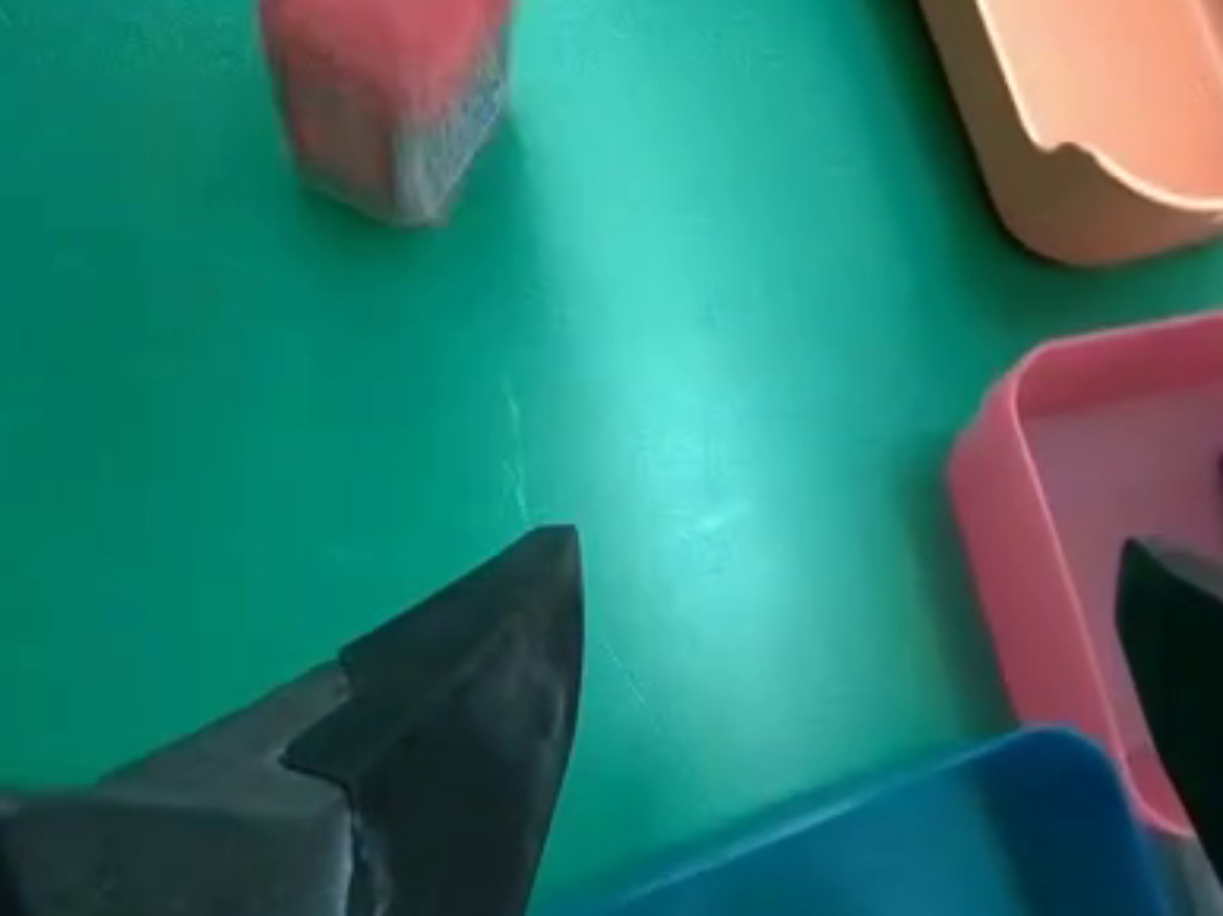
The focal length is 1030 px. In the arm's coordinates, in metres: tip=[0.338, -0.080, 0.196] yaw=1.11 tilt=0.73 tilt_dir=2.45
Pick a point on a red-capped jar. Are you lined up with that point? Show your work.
Red-capped jar: pixel (390, 58)
Spot straight below the gripper: (661, 689)
Error right in the image ≈ -0.077 m
Error up in the image ≈ 0.133 m
Image right, in the arm's axes = (cos(yaw), sin(yaw)) = (cos(1.11), sin(1.11)) = (0.445, 0.896)
Image up, in the arm's axes = (-sin(yaw), cos(yaw)) = (-0.896, 0.445)
Move = error right · image right + error up · image up = -0.077 · (0.445, 0.896) + 0.133 · (-0.896, 0.445) = (-0.153, -0.010) m
Target = tip + move = (0.338, -0.080) + (-0.153, -0.010) = (0.185, -0.090) m
Distance to move = √((-0.153)² + (-0.010)²) = 0.153 m
Lined up (within 0.02 m)? 0.153 ≥ 0.02, so no
